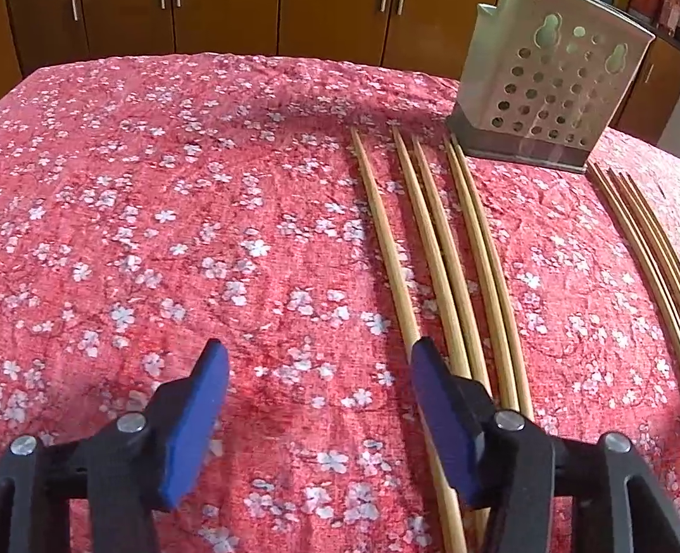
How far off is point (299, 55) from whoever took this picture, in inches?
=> ~48.5 in
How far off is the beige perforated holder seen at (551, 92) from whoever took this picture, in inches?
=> ~8.9 in
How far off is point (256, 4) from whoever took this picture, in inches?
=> ~41.7 in
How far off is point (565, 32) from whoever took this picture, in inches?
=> ~7.3 in
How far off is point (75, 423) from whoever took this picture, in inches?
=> ~4.7 in
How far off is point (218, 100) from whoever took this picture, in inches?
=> ~11.0 in
